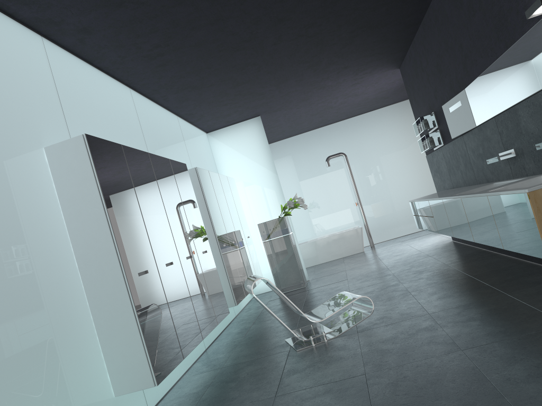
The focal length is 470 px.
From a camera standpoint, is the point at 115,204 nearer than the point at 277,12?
Yes

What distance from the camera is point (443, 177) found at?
8.92 meters

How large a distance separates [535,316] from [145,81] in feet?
17.8

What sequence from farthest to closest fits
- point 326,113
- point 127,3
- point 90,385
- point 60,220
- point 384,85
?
point 326,113 > point 384,85 > point 127,3 > point 60,220 > point 90,385

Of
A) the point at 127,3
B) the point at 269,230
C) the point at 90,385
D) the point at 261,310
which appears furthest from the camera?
the point at 269,230

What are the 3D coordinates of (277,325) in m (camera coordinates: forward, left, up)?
(6.62, -0.09, -1.59)

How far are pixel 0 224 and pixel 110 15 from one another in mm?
2428

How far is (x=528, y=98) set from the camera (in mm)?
4691

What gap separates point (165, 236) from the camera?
510 centimetres

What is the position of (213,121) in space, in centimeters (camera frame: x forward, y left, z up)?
(971, 119, 189)

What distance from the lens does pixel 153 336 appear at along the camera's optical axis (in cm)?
411

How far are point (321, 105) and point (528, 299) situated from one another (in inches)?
299

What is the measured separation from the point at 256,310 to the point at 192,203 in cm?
281

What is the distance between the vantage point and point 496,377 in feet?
10.1

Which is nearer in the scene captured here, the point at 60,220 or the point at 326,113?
the point at 60,220

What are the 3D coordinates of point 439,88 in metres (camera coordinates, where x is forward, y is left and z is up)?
(7.53, -2.71, 2.00)

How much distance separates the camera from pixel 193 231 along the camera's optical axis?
241 inches

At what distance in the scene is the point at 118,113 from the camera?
5.88m

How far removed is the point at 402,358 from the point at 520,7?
336cm

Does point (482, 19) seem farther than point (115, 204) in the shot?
Yes

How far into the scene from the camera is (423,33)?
7517 millimetres

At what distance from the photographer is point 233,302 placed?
281 inches

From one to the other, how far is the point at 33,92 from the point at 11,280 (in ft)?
5.98
